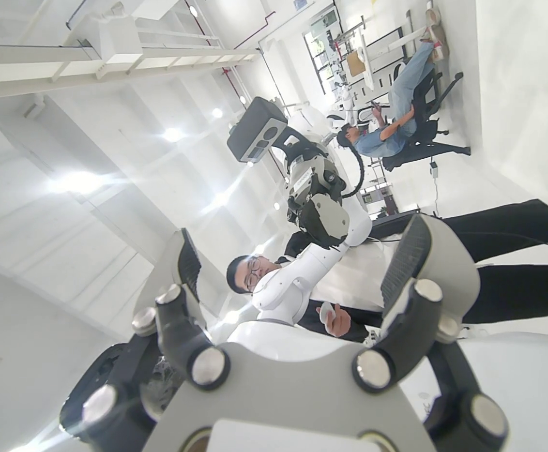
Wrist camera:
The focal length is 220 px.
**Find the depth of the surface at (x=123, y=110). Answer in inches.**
179.9 in

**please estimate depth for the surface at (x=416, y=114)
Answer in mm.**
2022 mm

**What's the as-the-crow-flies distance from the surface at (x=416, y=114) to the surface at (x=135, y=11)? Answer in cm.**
534.3 cm

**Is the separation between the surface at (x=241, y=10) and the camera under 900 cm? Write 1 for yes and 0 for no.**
1

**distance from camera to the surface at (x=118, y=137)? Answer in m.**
4.421 m

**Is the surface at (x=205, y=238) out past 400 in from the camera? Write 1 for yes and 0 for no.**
0

